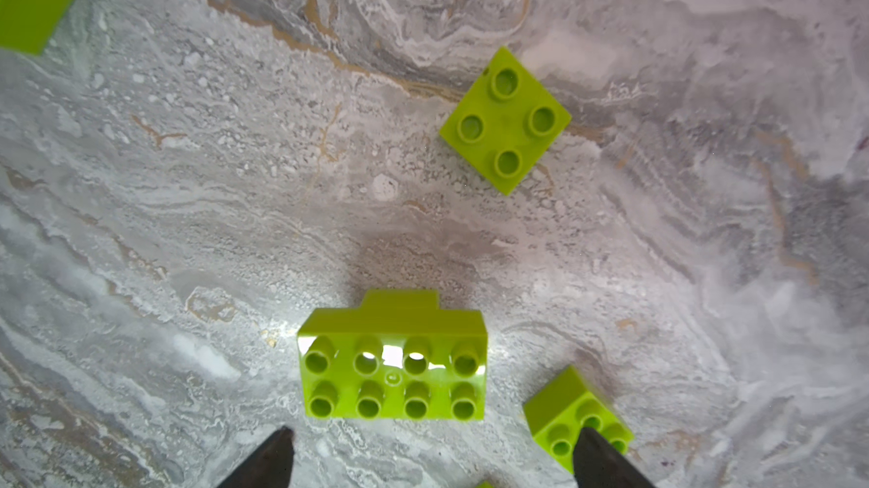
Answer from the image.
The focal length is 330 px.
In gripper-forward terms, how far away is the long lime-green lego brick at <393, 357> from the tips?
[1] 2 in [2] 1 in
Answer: 2
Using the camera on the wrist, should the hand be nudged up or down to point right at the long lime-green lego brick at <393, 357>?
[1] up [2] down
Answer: 1
